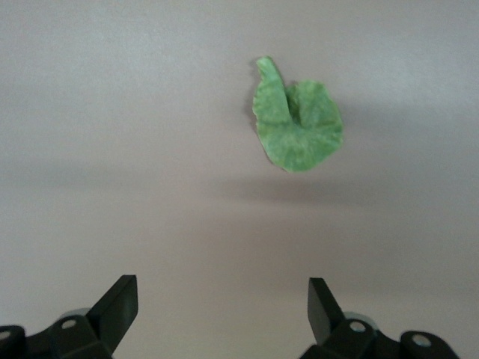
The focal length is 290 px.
Work out how the tool tip must move in its own frame to touch the lettuce at [299, 143]. In mm, please.
Answer: 83 to the right / 94 up / 213 forward
